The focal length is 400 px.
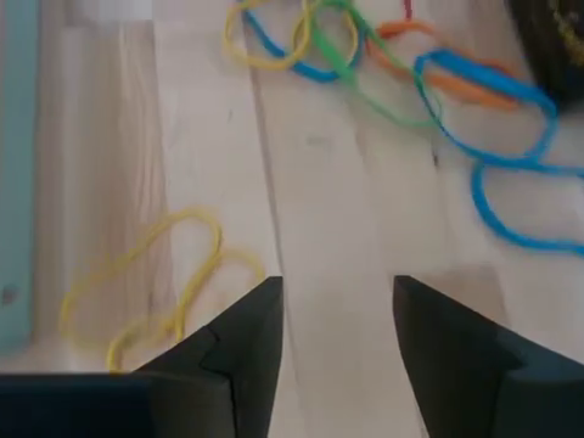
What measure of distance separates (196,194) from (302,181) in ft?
0.152

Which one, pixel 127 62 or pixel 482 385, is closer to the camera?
pixel 482 385

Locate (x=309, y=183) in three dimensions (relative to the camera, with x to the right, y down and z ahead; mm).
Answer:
(8, -16, 174)

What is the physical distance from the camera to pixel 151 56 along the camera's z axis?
0.192 meters

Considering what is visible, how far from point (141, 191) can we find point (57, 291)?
0.052m

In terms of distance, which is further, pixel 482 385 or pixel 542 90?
pixel 542 90

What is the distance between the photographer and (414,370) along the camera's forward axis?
0.293 feet

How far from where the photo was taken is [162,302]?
6.32 inches

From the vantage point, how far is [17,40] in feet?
0.638

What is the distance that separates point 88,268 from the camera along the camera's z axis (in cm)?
16.5

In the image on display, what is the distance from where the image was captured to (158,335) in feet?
0.515

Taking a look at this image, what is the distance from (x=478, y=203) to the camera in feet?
0.554

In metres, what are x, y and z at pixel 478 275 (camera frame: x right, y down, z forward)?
(0.078, 0.024, 0.162)

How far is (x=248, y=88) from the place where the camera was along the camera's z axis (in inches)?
7.36

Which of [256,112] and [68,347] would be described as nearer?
[68,347]

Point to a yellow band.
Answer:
[158,286]

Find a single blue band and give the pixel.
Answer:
(548, 213)

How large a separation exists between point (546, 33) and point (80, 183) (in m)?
0.214

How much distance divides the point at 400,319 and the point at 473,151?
0.107 metres
